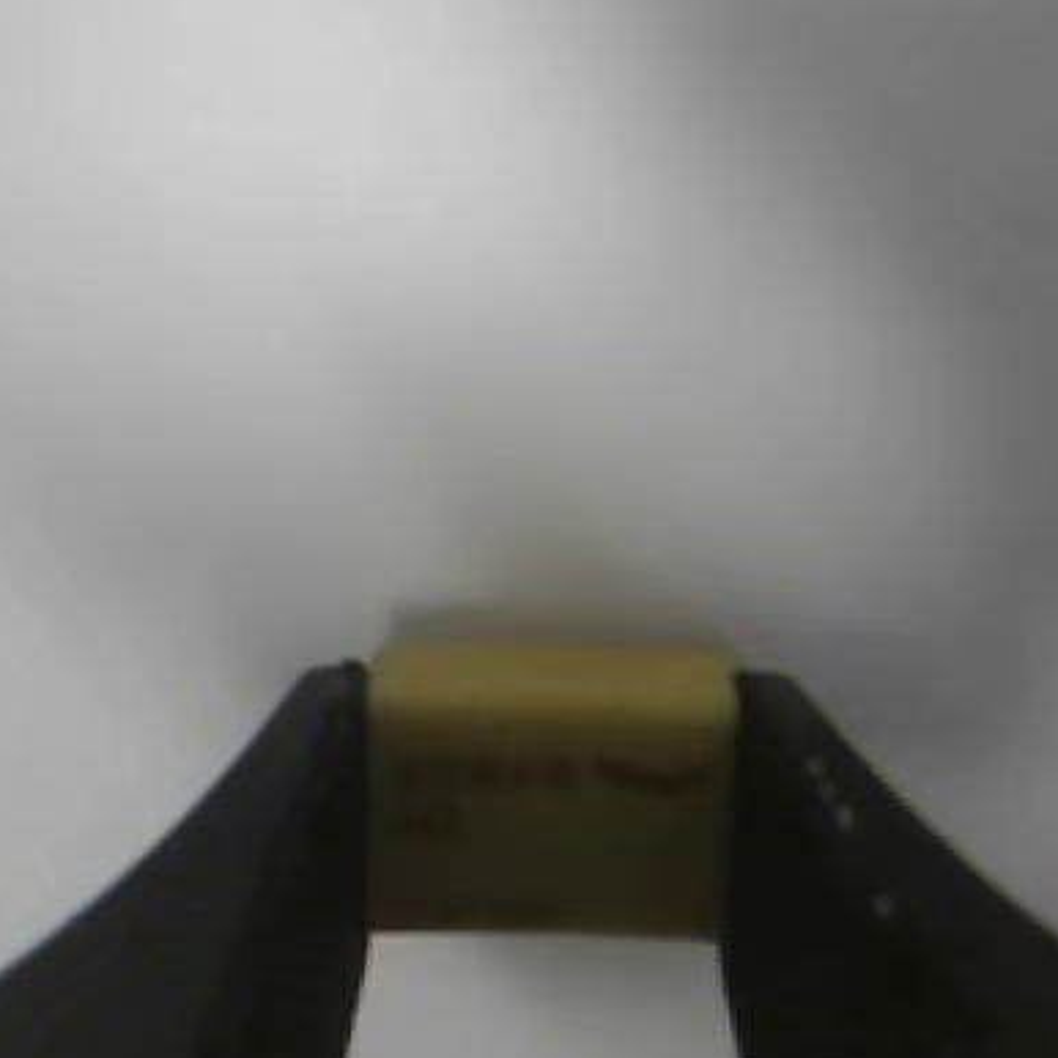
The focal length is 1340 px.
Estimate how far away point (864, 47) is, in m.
0.117
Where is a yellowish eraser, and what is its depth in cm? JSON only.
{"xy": [549, 782], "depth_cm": 10.8}
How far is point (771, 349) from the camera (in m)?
0.126
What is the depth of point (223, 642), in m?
0.142
